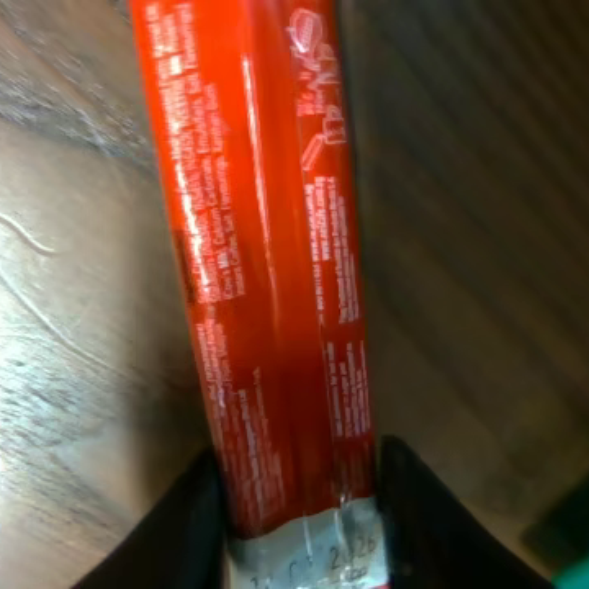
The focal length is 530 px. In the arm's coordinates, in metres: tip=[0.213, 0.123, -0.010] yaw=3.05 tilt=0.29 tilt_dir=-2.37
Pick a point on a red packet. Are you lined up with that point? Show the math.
Red packet: at (241, 56)
Spot straight below the gripper: (283, 486)
Offset right in the image ≈ -0.008 m
Offset up in the image ≈ 0.070 m
Image right, in the arm's axes = (cos(yaw), sin(yaw)) = (cos(3.05), sin(3.05)) = (-0.996, 0.091)
Image up, in the arm's axes = (-sin(yaw), cos(yaw)) = (-0.091, -0.996)
Move = offset right × image right + offset up × image up = -0.008 × (-0.996, 0.091) + 0.070 × (-0.091, -0.996) = (0.002, -0.070) m
Goal = tip + move = (0.213, 0.123) + (0.002, -0.070) = (0.215, 0.053) m
Length of the move = √(0.002² + (-0.070)²) = 0.070 m
Lined up (within 0.02 m)? 0.070 ≥ 0.02, so no
